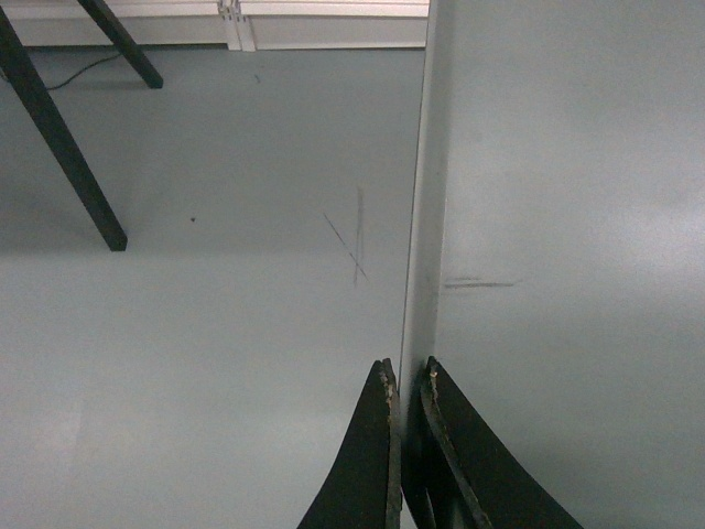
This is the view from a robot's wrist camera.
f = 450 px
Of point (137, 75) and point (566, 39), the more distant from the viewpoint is point (137, 75).
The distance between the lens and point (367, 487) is 0.064 metres.
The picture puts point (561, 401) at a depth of 0.101 metres.
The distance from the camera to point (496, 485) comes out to 0.065 metres.
